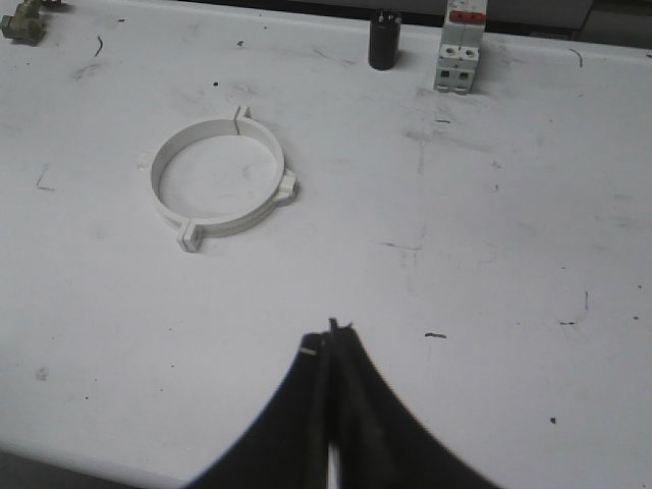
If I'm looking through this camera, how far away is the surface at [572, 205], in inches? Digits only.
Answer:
16.8
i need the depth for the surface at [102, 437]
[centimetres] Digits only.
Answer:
34.7
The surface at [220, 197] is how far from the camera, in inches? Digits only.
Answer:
17.6
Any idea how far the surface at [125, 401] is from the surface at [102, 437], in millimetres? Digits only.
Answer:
26
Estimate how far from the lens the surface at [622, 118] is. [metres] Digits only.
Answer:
0.473
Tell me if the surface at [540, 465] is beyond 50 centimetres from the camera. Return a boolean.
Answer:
False
